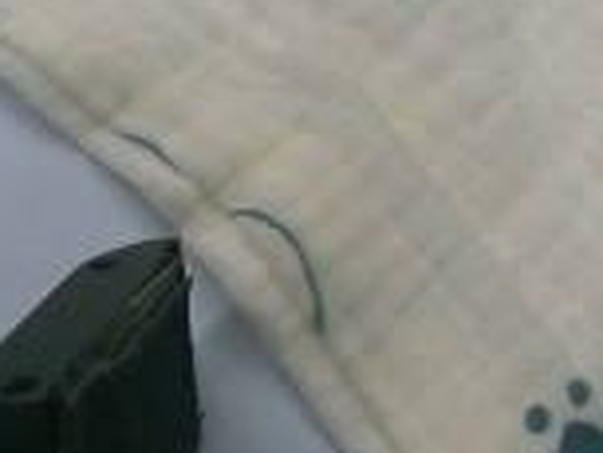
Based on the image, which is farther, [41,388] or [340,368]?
[340,368]

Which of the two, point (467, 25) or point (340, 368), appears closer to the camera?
point (340, 368)

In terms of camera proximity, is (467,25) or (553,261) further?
(467,25)

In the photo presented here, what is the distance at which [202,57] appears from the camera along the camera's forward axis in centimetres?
14.2

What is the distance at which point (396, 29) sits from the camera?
0.143 meters

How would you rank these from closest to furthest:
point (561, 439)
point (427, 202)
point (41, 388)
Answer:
point (41, 388), point (561, 439), point (427, 202)

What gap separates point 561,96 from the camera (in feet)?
0.446

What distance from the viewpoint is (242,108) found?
0.137m

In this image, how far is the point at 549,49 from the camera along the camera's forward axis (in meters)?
0.141

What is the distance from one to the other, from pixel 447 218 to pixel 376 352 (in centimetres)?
2.4

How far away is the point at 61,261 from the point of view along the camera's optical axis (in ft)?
0.402

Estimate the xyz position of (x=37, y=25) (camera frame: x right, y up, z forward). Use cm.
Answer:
(-4.1, 3.1, 14.5)

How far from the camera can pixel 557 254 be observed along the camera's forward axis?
12.1 cm

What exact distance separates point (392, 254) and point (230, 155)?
2.9cm

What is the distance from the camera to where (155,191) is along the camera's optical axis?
12.8 cm

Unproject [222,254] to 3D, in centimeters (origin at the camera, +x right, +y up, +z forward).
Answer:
(-1.0, -0.4, 12.1)

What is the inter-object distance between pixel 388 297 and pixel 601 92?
0.051 m

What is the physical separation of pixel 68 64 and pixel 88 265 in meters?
0.056

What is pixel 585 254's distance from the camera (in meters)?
0.120

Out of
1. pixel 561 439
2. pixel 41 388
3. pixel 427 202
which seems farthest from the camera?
pixel 427 202

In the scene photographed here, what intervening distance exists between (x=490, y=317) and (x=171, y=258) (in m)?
0.046

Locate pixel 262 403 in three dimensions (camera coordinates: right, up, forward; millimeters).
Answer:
(-5, -23, 110)

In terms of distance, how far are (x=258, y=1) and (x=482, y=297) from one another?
2.50 inches
